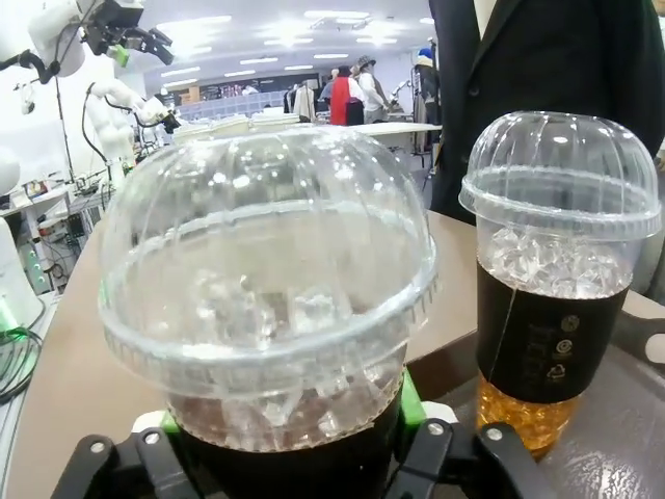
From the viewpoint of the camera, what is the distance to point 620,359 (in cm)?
23.1

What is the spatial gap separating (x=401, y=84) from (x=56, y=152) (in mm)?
5437

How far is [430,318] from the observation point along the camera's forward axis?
330 mm

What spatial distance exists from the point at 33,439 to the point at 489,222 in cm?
34.6

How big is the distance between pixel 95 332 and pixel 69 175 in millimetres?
2379

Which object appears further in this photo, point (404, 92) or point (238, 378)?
point (404, 92)

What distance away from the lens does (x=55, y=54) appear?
414 millimetres

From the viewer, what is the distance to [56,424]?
0.22 m

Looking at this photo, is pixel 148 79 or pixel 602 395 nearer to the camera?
pixel 602 395

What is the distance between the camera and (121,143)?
219.8cm

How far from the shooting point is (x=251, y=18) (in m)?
4.89

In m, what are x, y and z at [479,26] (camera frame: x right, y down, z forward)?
(0.203, -0.324, 0.425)

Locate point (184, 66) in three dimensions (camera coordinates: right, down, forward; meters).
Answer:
(-2.343, -3.048, 5.070)

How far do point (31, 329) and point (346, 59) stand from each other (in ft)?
20.76

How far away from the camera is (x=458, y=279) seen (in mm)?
389

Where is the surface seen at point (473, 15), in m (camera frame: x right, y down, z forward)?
(0.199, -0.347, 0.429)

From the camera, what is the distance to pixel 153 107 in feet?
7.23

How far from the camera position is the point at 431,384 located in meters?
0.23

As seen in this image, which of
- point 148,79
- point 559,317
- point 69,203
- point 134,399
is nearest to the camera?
point 559,317

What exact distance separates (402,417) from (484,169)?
0.10 metres

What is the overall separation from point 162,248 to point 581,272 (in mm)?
138

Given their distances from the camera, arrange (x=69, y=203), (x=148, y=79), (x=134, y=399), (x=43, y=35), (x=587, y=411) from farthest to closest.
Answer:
(x=148, y=79) > (x=69, y=203) > (x=43, y=35) > (x=134, y=399) > (x=587, y=411)

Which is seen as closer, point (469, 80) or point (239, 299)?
point (239, 299)
